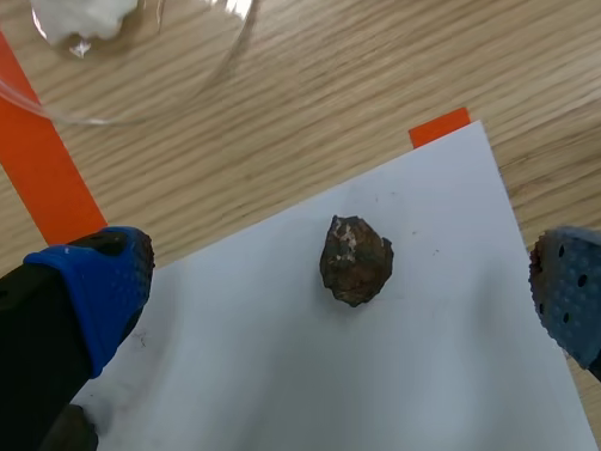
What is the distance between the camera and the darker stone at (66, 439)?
Around 14.4 cm.
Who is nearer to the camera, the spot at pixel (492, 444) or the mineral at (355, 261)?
That would be the mineral at (355, 261).
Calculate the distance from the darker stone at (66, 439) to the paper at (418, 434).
Just about 11.6 cm.
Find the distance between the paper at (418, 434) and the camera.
That's 16.0 cm.
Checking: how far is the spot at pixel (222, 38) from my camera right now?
Maybe 13.9 cm.
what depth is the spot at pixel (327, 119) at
About 14.3 cm from the camera.
